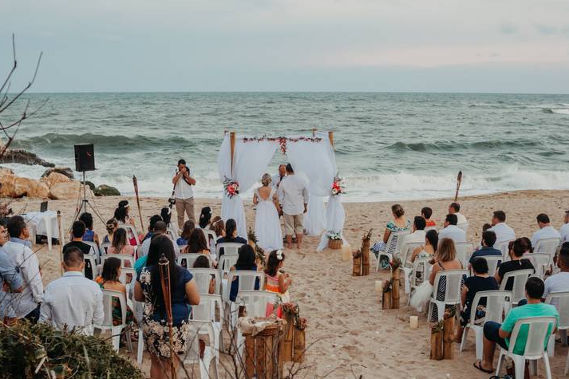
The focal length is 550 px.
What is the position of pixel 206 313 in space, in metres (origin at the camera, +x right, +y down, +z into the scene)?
(-0.81, 1.29, 5.73)

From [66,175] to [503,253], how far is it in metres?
18.2

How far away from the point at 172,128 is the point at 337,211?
33.5 metres

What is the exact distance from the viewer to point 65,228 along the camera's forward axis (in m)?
12.9

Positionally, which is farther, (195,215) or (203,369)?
(195,215)

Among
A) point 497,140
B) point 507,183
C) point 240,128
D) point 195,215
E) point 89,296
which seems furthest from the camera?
point 240,128

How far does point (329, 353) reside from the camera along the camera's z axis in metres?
6.39

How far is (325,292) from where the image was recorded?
28.6 ft

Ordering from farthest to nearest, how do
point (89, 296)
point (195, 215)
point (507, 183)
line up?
point (507, 183) > point (195, 215) > point (89, 296)

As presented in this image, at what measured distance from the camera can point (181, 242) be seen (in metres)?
8.41

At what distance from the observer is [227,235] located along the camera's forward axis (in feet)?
26.6

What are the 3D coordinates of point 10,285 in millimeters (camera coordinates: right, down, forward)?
(-2207, 772, 4462)

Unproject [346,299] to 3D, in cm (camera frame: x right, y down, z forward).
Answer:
(94, 166, 836)

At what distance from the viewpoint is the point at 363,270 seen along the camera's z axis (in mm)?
9576

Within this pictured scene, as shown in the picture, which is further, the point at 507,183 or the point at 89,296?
the point at 507,183

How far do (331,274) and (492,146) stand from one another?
28151 mm

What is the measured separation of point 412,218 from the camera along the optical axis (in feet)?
49.6

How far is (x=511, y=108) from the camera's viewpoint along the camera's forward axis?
69.2m

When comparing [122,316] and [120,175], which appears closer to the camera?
[122,316]

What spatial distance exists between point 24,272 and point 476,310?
4.70 m

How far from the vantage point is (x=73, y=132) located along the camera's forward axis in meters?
39.9

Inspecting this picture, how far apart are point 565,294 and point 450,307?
1.44 m

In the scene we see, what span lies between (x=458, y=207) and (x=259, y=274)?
413 cm
